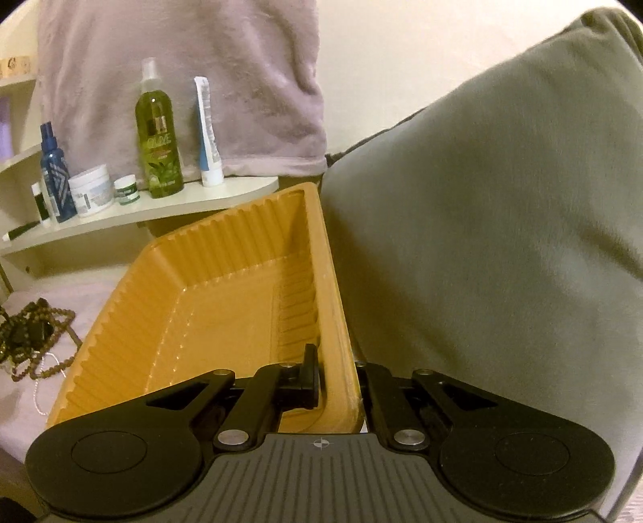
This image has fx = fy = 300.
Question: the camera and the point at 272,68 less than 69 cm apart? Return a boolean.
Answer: True

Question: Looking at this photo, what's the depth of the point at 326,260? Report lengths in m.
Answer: It's 0.159 m away.

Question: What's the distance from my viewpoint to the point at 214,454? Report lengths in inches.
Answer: Maybe 2.0 in.

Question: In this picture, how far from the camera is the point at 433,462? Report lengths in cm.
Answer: Approximately 4.7 cm.

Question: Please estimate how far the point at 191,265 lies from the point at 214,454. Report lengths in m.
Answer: Roughly 0.266 m in a straight line.

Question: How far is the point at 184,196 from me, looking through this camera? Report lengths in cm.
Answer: It's 32.1 cm away.

